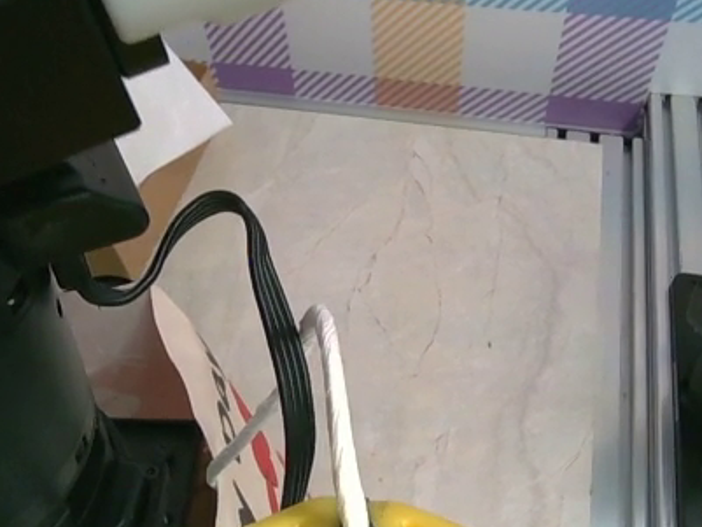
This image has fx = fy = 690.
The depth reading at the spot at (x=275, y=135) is 64.2 centimetres.
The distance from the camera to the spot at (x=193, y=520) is 16.5 centimetres.
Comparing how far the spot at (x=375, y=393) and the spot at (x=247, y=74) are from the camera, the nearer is the spot at (x=375, y=393).
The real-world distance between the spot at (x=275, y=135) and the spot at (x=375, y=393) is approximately 28.1 centimetres.
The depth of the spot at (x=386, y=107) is 72.5 centimetres.
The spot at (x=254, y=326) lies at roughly 51.4 centimetres from the camera.
